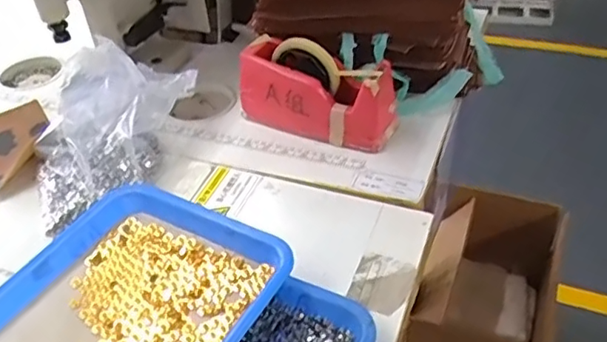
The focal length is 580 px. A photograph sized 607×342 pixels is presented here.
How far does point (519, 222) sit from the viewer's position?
3.931 ft

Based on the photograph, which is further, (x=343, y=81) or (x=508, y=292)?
(x=508, y=292)

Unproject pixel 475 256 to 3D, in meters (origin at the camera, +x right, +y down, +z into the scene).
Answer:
(0.380, 0.189, 1.277)

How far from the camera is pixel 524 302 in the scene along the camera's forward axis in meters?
1.227

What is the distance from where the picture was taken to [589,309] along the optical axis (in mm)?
1311

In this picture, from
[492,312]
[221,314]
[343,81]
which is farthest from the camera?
[492,312]

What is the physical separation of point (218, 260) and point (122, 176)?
18.5 centimetres

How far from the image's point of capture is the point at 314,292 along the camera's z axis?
0.528 m

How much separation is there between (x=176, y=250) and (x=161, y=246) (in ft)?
0.057

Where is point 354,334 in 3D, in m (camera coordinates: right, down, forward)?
(0.045, 0.143, 0.506)

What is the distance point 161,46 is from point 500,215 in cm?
75.4

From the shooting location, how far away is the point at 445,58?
0.731m

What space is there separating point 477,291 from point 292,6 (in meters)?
0.787

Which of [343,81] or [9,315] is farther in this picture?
[343,81]

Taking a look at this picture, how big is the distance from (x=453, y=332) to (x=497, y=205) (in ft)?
1.016

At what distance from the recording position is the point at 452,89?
76.5cm

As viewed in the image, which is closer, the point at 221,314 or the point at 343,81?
the point at 221,314

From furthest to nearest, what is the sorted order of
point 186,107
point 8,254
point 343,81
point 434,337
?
point 434,337 → point 186,107 → point 343,81 → point 8,254

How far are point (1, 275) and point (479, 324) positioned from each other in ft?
3.064

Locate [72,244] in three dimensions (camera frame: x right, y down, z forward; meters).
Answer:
(-0.224, 0.071, 0.561)

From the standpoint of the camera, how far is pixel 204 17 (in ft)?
2.978

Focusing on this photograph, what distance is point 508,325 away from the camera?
120.8cm

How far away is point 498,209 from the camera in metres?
1.193
